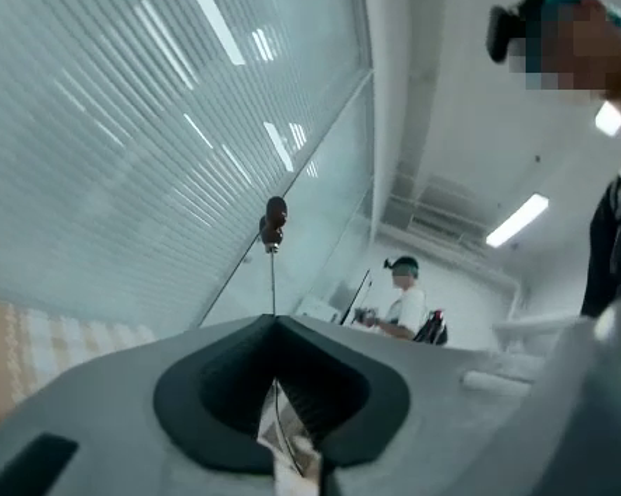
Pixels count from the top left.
Estimate depth: the spot at pixel 240,258.
78.7 cm.
Tell me whether the spot at pixel 457,334 is closer to the camera than the spot at pixel 288,63. Write 1 for yes and 0 for no.
0
How far does the spot at pixel 185,170 lie from the point of view of this shot?
43.8 cm.
How far off is the spot at pixel 146,177 from whoever took this picture?
36.0 cm.
distance from the spot at pixel 288,63 to the spot at pixel 150,128?
49.8 cm.
